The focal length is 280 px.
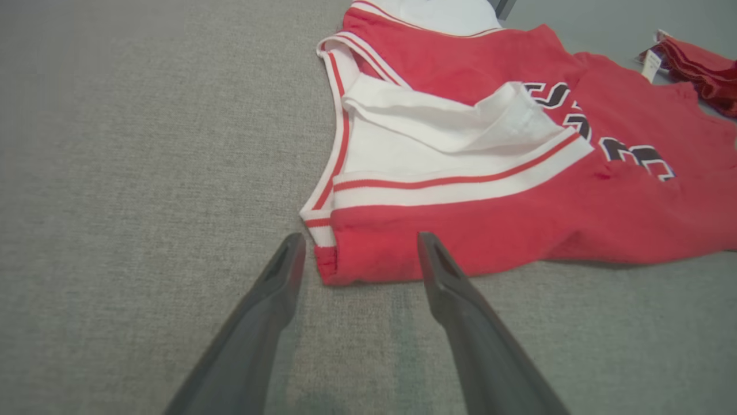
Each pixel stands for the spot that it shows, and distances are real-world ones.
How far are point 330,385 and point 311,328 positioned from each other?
0.023 m

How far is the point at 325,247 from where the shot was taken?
0.414ft

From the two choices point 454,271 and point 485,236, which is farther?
point 485,236

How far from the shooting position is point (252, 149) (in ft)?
0.492

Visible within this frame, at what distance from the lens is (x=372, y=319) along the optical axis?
123mm

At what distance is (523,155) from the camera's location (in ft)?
0.495

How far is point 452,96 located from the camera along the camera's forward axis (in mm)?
195

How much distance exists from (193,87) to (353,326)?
0.542ft

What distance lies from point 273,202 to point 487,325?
0.108 m

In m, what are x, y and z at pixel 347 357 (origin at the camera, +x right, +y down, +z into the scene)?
(-0.009, 0.056, 0.115)

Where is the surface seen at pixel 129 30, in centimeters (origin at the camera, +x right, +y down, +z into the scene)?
(-16.8, -13.4, 18.8)

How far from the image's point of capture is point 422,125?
0.512ft

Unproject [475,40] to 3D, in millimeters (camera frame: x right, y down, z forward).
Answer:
(93, -156, 240)

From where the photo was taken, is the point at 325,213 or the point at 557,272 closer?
the point at 325,213

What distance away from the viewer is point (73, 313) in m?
0.103

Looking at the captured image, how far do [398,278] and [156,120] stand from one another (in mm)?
153

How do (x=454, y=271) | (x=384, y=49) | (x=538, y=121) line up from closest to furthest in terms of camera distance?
1. (x=454, y=271)
2. (x=538, y=121)
3. (x=384, y=49)

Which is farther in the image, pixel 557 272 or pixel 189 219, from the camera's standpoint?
pixel 557 272

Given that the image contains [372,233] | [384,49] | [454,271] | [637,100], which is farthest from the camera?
[637,100]

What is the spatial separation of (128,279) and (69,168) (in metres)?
0.069

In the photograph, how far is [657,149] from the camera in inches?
8.64

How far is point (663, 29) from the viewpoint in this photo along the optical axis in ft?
2.018

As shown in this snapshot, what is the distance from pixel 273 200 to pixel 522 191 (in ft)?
0.411
